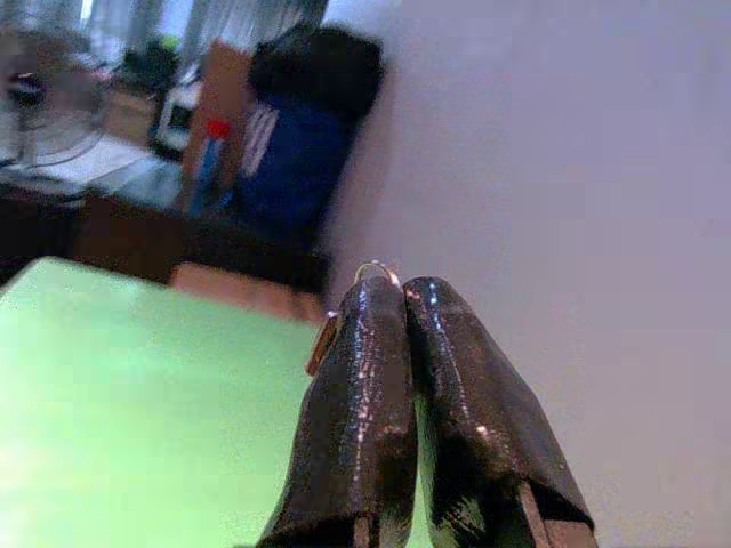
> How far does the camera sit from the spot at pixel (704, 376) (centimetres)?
27.2
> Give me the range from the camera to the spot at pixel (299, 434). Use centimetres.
6.4
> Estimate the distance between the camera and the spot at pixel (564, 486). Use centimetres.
5.9
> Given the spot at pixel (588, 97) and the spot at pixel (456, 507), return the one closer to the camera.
spot at pixel (456, 507)
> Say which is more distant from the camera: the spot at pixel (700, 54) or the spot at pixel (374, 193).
spot at pixel (374, 193)
